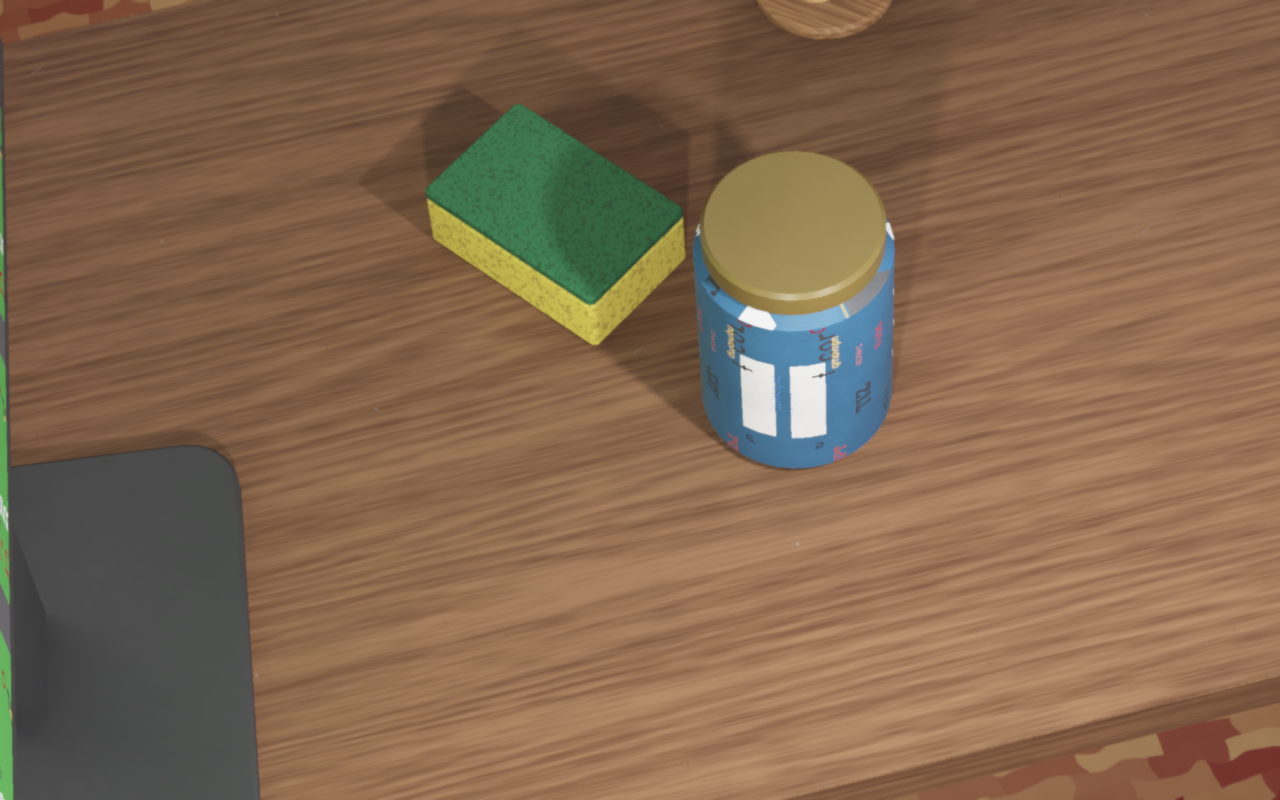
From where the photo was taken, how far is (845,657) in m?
1.551

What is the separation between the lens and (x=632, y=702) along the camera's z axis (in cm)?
154.4

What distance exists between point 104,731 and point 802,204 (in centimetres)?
38.4

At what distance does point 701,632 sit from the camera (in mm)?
1562

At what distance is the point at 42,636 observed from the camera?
5.104 feet

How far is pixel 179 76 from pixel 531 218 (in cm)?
22.5

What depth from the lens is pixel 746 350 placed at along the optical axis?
1532 mm

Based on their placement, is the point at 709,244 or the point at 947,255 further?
the point at 947,255

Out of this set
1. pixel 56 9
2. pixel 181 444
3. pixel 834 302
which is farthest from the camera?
pixel 56 9

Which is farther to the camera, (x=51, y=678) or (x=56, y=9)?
(x=56, y=9)

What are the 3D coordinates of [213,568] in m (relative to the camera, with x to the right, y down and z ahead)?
(-0.193, 0.076, 1.582)

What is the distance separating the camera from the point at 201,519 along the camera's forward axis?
1597 millimetres

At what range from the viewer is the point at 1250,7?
5.730 feet

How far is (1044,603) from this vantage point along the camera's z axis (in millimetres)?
1561

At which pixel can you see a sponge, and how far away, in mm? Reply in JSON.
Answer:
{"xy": [556, 223], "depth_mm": 1644}

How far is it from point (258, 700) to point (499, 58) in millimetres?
378

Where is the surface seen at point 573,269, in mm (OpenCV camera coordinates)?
(-31, -61, 1629)

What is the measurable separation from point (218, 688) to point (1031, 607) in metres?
0.364
